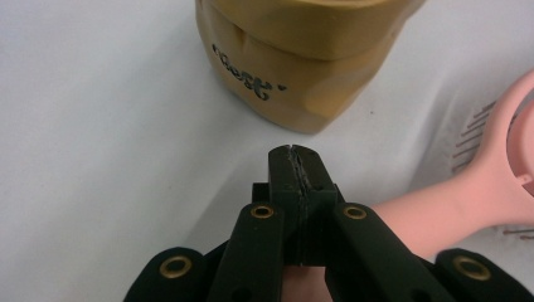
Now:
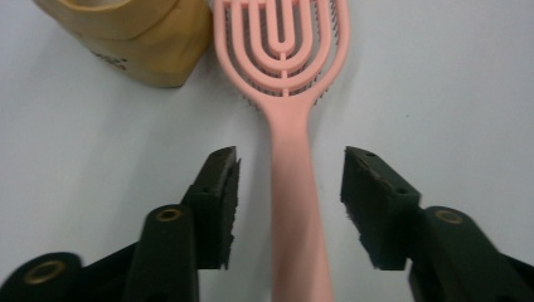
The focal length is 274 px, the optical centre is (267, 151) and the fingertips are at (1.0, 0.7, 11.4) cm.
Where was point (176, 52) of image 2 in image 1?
[345, 93]
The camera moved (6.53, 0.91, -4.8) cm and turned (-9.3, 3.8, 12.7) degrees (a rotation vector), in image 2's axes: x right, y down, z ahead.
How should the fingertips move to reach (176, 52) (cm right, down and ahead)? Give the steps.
Match in image 1: (345, 93)
Lens distortion: small
Without the rotation = (345, 93) rotated by (9.3, -3.8, -12.7) degrees = (309, 31)
Shift in x = 309 - 176 = 133 px
Pixels from centre = 309 - 267 = 42 px
Depth = (focal length * move right - pixels from centre * move ahead) / shift = (274 * 6.53 - 42 * (-4.8)) / 133 = (1789.22 - (-201.6)) / 133 = 1990.82 / 133 = 15.0 cm
Right of the camera = (x - centre x) * depth / focal length = (176 - 267) * 15.0 / 274 = -5.0 cm
Down from the camera = (y - centre y) * depth / focal length = (52 - 151) * 15.0 / 274 = -5.4 cm
From the fingertips = (right, down, depth) - fingertips = (-5.0, -5.4, 15.0) - (1.0, 0.7, 11.4) = (-6.0, -6.1, 3.6) cm
Between the fingers? no
